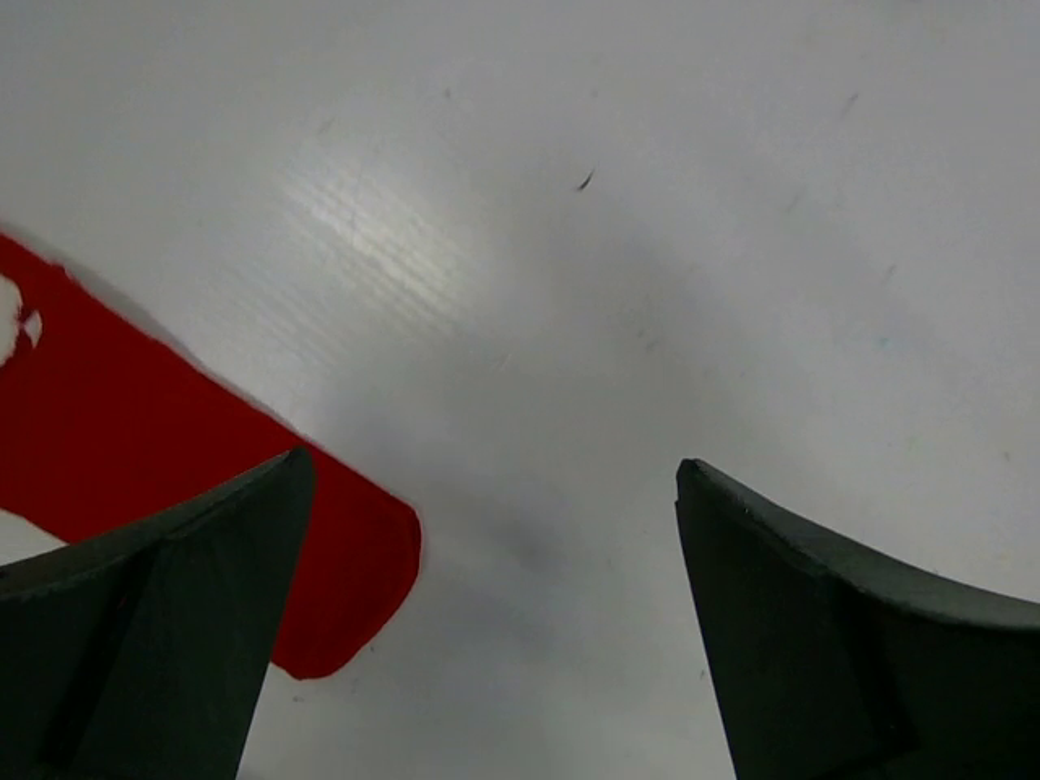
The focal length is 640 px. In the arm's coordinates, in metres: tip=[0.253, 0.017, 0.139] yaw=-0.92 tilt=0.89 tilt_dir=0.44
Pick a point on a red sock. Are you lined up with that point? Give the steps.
Red sock: pixel (163, 463)
Going straight down, the gripper lands at: (428, 427)
Offset right in the image: about -0.106 m
Offset up in the image: about -0.015 m
Image right, in the arm's axes = (cos(yaw), sin(yaw)) = (cos(-0.92), sin(-0.92)) = (0.606, -0.796)
Image up, in the arm's axes = (-sin(yaw), cos(yaw)) = (0.796, 0.606)
Move = offset right * image right + offset up * image up = -0.106 * (0.606, -0.796) + (-0.015) * (0.796, 0.606) = (-0.076, 0.075) m
New position = tip + move = (0.253, 0.017) + (-0.076, 0.075) = (0.177, 0.092) m
Distance to move = sqrt((-0.076)^2 + 0.075^2) = 0.107 m
Lined up (within 0.02 m)? 0.107 >= 0.02, so no
